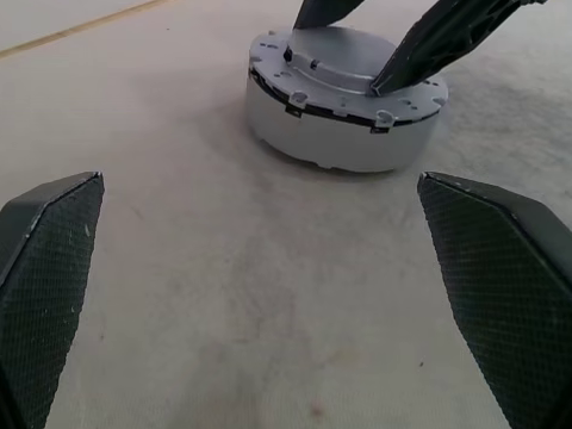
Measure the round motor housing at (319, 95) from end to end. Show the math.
Actual size ≈ 8.6 cm
Edge pixels: (247, 85), (439, 112)
Apparent size = √((439 - 247)² + (112 - 85)²) = 194 px
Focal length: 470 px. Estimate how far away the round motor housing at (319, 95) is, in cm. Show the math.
Distance from the camera = focal length · actual size / apparent size = 470 · 8.6 / 194 = 20.8 cm
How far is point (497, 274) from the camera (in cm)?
7.4
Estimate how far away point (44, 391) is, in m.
0.070
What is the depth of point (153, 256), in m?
0.172
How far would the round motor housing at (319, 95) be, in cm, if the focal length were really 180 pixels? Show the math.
Distance from the camera = focal length · actual size / apparent size = 180 · 8.6 / 194 = 8.0 cm
